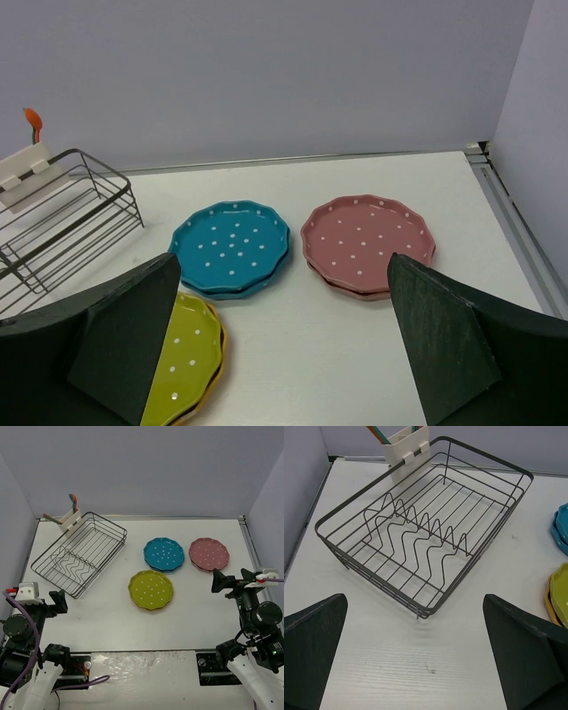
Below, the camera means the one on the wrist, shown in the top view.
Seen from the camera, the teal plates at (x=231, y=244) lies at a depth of 577 mm.
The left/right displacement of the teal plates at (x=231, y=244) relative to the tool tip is 84 mm to the left.
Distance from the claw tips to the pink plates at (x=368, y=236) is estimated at 419 mm.
